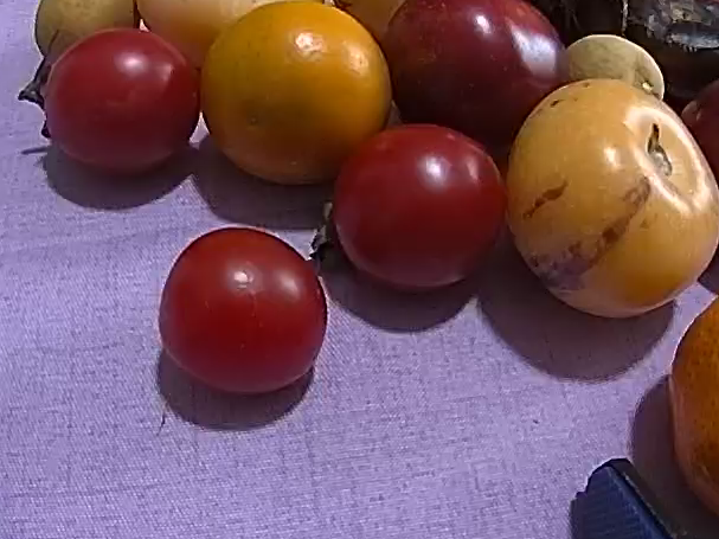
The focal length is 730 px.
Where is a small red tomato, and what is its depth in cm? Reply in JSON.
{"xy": [241, 307], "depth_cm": 11.0}
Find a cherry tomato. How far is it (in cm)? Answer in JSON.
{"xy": [122, 94], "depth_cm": 13.7}
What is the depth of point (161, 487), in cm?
11.7
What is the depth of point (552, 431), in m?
0.123
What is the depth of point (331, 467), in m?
0.120
